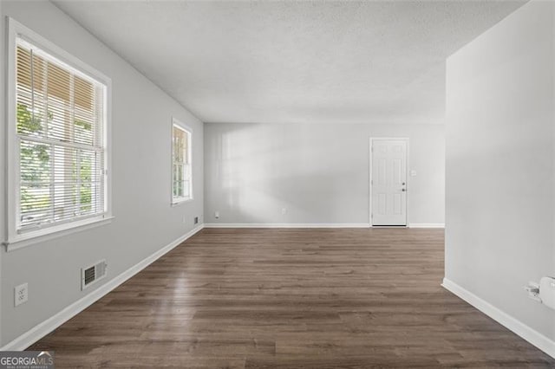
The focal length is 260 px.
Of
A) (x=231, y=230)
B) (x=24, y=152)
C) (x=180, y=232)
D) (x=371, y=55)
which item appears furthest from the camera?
(x=231, y=230)

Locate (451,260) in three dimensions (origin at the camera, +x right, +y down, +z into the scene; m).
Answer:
(1.82, 0.79, 2.72)

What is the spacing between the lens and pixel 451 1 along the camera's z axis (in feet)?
6.34

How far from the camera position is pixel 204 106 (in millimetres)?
4785

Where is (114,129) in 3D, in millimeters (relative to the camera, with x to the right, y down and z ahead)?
(-1725, -581, 2748)

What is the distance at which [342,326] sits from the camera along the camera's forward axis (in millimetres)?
2053

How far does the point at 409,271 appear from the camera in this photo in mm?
3275

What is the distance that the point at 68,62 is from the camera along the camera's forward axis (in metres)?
2.13

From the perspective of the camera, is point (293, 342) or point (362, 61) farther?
point (362, 61)

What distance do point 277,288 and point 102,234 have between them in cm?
184

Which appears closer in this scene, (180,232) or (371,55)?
(371,55)

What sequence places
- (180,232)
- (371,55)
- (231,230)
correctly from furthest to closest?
(231,230) → (180,232) → (371,55)

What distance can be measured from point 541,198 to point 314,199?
4.64 meters

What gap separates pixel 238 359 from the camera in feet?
5.51

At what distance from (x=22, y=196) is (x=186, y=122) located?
3.58 meters

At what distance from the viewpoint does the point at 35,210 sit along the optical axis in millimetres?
1863

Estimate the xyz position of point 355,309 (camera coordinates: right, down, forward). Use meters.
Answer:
(0.70, 1.11, 2.31)

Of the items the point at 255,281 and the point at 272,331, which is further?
the point at 255,281

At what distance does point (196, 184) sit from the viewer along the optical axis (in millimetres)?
5770

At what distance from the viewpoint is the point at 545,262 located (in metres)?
1.76

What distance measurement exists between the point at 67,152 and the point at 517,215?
3.59 metres

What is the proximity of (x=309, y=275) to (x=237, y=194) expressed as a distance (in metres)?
3.56

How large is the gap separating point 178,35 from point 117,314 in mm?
2519
